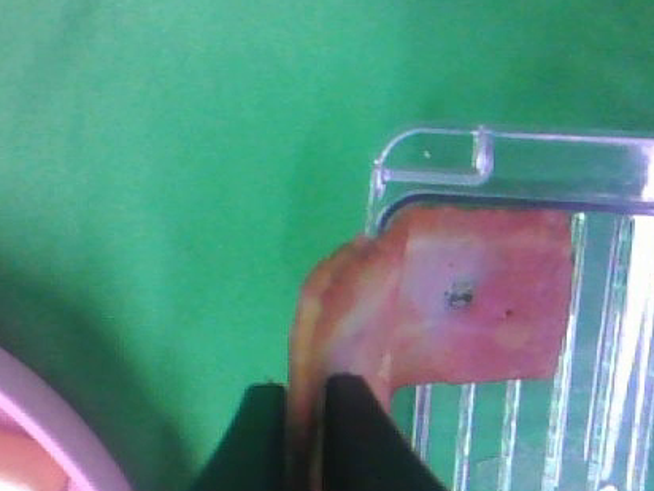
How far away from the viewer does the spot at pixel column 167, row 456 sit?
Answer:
21.2 centimetres.
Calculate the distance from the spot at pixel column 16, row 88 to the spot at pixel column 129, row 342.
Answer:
7.1 centimetres.
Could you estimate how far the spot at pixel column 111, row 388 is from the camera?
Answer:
20.9 centimetres.
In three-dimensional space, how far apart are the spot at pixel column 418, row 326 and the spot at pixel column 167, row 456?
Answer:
7.7 centimetres.
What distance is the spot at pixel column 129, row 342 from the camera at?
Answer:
20.7 centimetres.
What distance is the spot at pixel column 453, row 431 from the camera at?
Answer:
20.7 centimetres.
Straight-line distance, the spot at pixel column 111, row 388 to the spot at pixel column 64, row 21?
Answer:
9.5 centimetres.
